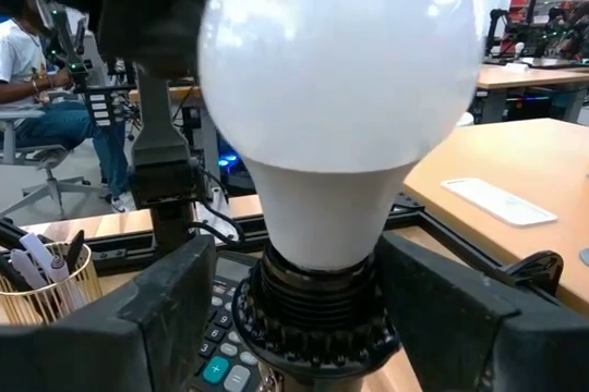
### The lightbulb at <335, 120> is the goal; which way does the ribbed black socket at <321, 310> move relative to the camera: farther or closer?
closer

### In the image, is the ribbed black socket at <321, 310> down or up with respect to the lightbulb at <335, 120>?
down

